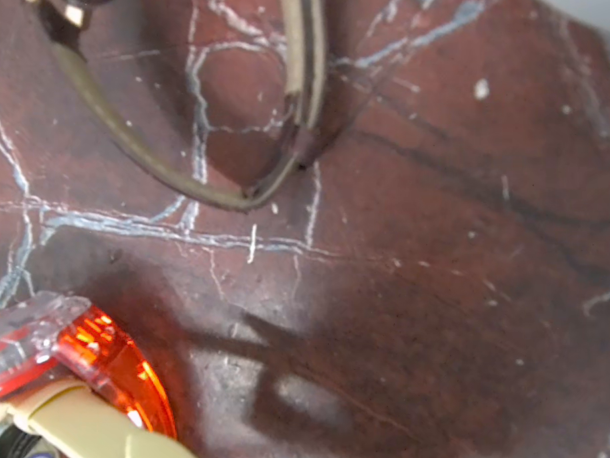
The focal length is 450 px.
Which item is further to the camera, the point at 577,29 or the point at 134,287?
the point at 134,287

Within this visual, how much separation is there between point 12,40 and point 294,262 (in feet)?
0.314

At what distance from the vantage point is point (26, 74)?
0.397 feet

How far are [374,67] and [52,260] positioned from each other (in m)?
0.100

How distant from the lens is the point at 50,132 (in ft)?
0.399

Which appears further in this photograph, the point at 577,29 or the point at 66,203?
the point at 66,203

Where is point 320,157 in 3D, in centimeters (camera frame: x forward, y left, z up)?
(10.8, -0.3, 1.5)

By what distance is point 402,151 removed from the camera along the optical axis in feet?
0.341

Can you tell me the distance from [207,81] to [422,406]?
9.0cm

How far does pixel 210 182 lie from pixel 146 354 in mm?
50

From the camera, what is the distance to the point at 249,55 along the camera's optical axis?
108 millimetres

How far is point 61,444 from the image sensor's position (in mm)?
91

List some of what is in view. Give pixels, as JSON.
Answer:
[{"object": "red see-through watch", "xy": [106, 339]}]

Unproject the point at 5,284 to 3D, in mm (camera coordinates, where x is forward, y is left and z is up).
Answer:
(130, 94, -16)

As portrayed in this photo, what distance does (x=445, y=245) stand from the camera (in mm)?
104

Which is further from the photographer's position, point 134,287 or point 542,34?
point 134,287

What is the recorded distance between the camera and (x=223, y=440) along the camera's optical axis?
0.395ft

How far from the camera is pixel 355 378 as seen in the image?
0.111 m
